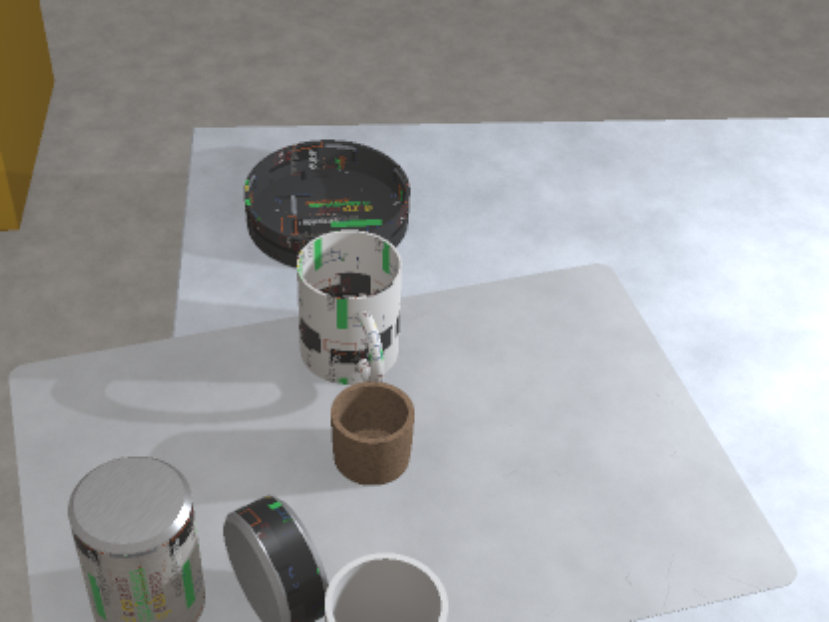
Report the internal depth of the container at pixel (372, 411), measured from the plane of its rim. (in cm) Roughly 4.5 centimetres
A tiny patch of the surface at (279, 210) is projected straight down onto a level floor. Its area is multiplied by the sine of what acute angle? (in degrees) Roughly 90 deg
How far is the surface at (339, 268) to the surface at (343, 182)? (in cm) Roughly 18.1 centimetres
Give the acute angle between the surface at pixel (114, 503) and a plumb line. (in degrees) Roughly 90 deg
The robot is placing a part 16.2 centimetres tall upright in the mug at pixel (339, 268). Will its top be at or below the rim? No
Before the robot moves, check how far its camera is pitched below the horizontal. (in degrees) Roughly 43 deg
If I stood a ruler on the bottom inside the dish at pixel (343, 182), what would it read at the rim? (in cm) Roughly 2.9 centimetres
